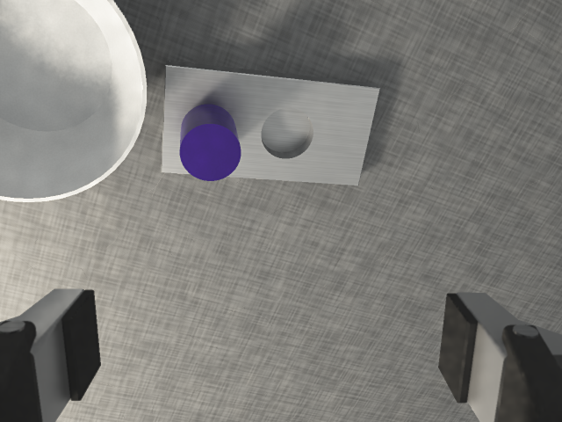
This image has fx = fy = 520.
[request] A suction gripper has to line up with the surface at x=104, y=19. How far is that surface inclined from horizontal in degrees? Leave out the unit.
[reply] 58
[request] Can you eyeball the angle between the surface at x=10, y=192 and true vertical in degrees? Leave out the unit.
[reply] 9
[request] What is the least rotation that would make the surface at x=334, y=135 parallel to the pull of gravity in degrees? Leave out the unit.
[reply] 90
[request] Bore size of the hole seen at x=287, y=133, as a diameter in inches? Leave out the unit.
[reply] 1.1
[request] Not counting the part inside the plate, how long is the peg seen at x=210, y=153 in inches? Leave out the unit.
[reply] 1.3
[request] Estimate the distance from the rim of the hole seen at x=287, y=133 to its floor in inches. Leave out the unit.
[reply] 0.4
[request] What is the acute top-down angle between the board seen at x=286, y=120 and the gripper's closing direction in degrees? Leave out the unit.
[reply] 7
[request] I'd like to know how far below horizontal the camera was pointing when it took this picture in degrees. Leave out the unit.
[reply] 61
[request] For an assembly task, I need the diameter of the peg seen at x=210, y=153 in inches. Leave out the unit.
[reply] 1.1
